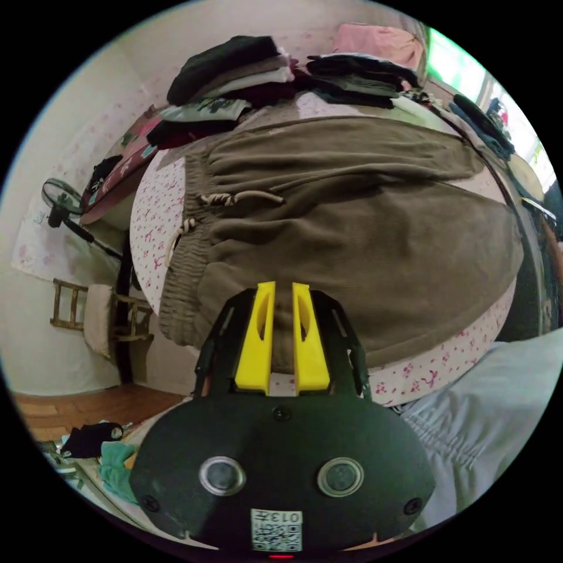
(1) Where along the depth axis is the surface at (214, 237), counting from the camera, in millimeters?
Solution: About 220 mm.
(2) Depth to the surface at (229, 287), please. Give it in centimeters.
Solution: The camera is 20.0 cm from the surface at (229, 287).
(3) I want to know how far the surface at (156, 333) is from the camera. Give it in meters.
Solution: Somewhere near 1.104 m.
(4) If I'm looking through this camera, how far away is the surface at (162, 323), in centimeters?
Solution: Looks like 17.7 cm.
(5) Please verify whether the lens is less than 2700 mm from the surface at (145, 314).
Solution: yes
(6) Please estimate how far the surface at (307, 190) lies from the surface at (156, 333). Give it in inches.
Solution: I get 59.4 in.
